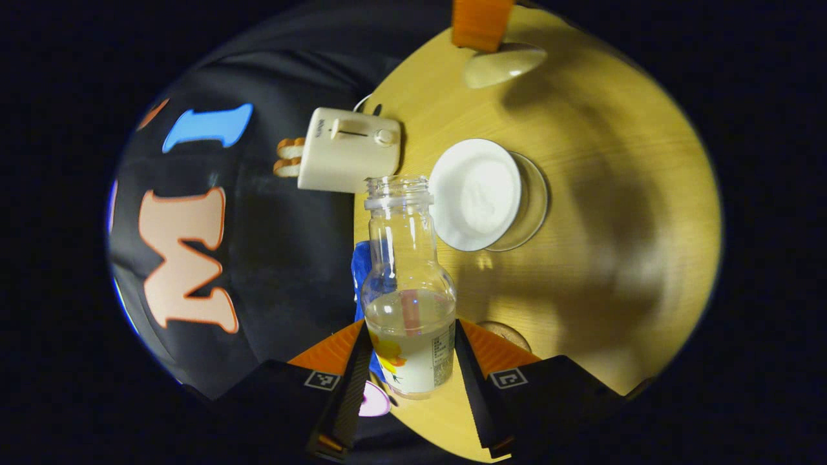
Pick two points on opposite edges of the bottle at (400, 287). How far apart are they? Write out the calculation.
Real size ≈ 4.9 cm
Edge pixels: (362, 287), (454, 287)
Apparent size = 454 - 362 = 92 px
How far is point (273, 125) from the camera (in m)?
0.35
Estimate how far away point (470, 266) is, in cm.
20.2
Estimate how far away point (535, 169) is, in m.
0.13
